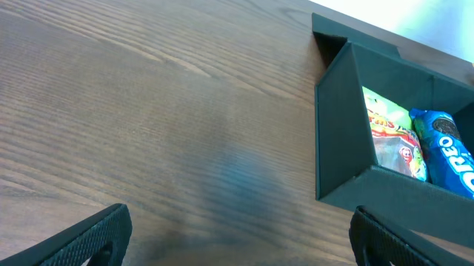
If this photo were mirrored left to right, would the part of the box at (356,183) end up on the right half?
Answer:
No.
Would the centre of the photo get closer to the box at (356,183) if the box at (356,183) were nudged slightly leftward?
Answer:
Yes.
